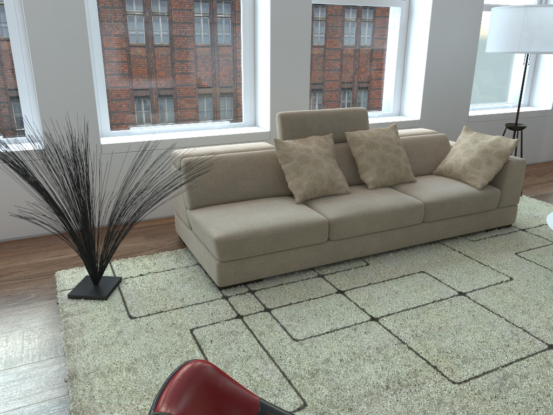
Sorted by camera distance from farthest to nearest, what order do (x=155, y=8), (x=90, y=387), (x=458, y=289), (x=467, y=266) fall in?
1. (x=155, y=8)
2. (x=467, y=266)
3. (x=458, y=289)
4. (x=90, y=387)

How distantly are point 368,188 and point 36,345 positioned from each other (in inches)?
93.7

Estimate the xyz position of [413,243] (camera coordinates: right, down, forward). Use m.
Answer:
(0.99, 0.26, 3.45)

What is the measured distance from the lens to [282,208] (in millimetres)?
3160

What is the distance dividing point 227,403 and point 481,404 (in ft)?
4.06

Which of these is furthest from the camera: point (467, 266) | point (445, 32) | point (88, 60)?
point (445, 32)

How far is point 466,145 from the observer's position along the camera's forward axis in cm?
388

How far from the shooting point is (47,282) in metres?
3.00

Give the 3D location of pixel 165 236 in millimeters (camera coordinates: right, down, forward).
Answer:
(-860, 228, 3713)

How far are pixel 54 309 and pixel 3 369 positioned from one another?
1.73 ft

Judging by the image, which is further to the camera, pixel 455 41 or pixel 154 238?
pixel 455 41

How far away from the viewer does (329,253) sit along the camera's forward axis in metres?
3.13

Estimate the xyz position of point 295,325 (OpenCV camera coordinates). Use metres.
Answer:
(0.10, 0.62, 2.53)

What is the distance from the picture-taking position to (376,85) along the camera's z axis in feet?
16.6

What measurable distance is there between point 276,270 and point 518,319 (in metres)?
1.39

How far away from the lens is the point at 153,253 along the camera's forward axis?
343 cm

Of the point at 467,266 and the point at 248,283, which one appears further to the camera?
the point at 467,266

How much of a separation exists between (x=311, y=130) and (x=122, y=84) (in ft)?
5.36

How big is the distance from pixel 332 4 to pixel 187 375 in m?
4.17

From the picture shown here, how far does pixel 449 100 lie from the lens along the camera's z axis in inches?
202

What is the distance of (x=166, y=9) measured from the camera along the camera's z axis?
3936 mm

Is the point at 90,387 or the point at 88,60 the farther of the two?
the point at 88,60

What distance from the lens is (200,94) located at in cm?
427
